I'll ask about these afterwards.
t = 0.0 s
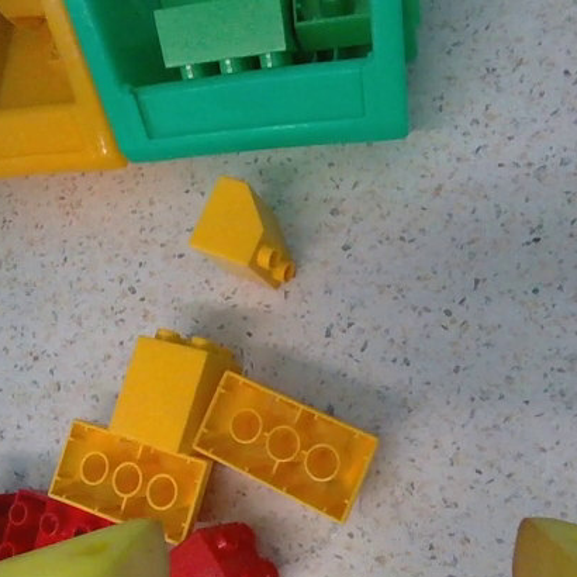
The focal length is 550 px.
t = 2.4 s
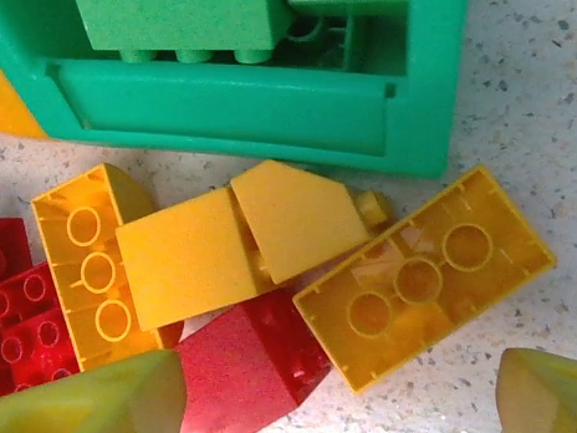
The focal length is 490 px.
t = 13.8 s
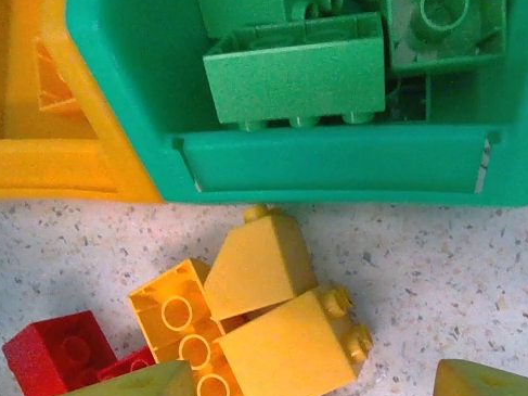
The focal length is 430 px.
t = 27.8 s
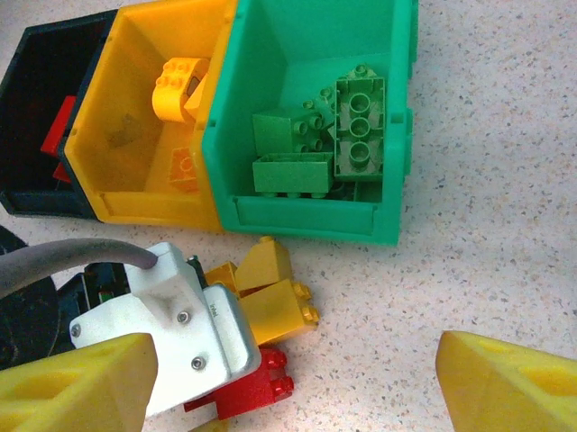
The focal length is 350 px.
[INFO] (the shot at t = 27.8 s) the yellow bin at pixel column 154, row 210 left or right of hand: Left
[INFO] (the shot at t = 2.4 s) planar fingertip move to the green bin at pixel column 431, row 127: 2.2 centimeters right, 3.5 centimeters up
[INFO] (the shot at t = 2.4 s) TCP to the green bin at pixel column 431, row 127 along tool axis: 4.2 centimeters
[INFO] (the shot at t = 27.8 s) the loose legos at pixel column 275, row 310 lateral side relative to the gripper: Left
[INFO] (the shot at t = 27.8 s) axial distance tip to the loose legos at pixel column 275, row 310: 10.5 centimeters
